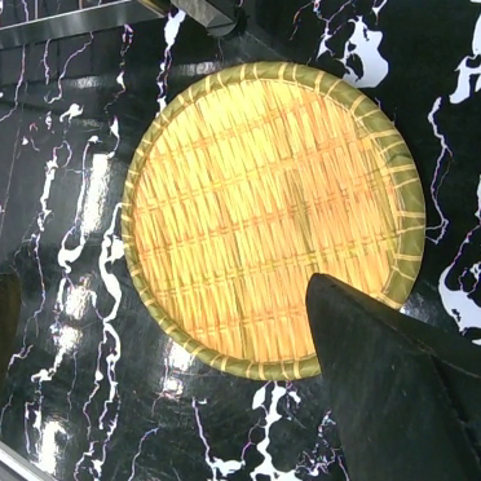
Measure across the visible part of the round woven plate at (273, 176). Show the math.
True span: about 17.7 cm
Opposite edges: (151, 312), (388, 120)
Span in the image = sqrt((388 - 151)^2 + (312 - 120)^2) = 305 px
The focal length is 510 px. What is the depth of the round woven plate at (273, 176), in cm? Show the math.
Depth = focal length * true span / span in the image = 510 * 17.7 / 305 = 29.6 cm
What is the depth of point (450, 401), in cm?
7.4
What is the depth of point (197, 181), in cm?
31.4
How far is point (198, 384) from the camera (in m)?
0.333
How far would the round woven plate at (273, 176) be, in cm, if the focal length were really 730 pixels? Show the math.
Depth = focal length * true span / span in the image = 730 * 17.7 / 305 = 42.4 cm
